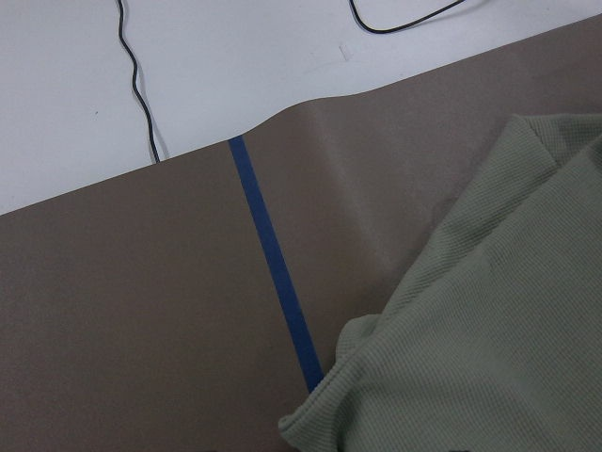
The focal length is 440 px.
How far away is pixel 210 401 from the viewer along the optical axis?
235mm

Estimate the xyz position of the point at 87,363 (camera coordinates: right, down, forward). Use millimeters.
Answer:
(-122, 77, 250)

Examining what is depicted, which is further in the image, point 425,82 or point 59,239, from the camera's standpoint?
point 425,82

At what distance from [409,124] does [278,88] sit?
198 mm

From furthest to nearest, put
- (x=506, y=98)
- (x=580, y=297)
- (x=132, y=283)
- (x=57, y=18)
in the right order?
1. (x=57, y=18)
2. (x=506, y=98)
3. (x=132, y=283)
4. (x=580, y=297)

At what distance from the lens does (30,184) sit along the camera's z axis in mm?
430

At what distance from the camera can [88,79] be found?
48.4cm

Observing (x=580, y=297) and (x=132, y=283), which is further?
(x=132, y=283)

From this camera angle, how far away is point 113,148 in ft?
1.44

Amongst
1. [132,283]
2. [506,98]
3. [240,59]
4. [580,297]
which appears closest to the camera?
[580,297]

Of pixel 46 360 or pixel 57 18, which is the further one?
pixel 57 18

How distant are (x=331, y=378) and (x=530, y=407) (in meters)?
0.10

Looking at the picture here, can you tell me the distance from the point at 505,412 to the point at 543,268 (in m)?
0.08

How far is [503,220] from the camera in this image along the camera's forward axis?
0.853 feet

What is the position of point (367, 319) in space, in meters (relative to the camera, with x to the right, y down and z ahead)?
(0.036, 0.050, 0.242)

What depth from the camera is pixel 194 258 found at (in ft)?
0.89

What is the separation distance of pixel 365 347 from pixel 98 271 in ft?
0.56

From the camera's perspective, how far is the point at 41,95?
480mm

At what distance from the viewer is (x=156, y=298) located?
10.32 inches

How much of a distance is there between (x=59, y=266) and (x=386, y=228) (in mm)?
206

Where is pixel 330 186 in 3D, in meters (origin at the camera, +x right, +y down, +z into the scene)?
(0.019, -0.027, 0.279)

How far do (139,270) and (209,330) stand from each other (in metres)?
0.06

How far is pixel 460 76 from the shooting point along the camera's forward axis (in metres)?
0.30
